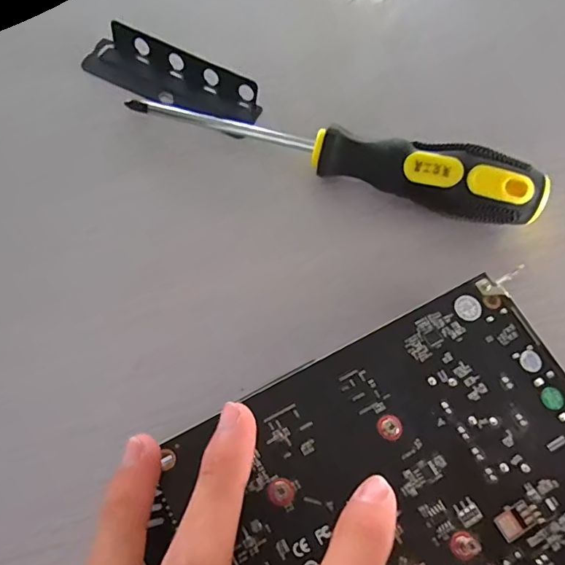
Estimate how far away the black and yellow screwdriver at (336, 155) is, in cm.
23.9
